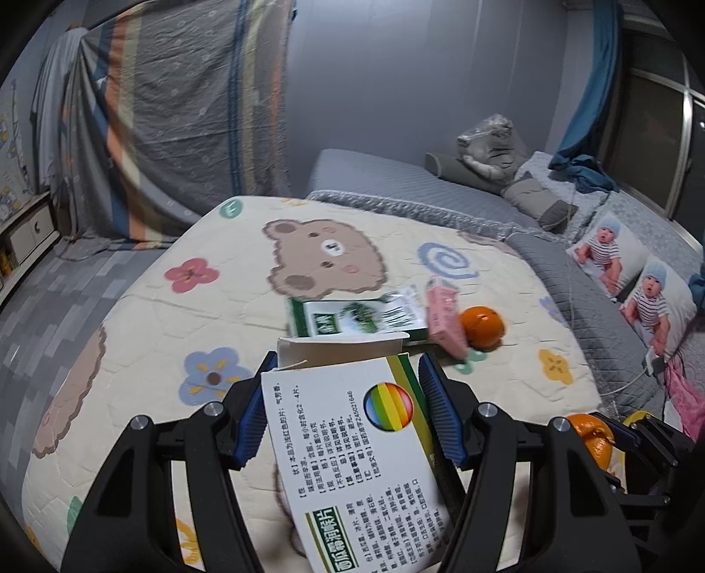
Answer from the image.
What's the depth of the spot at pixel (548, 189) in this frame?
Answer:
139.8 cm
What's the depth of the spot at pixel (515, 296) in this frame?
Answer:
40.9 cm
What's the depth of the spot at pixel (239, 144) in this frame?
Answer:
119.4 cm
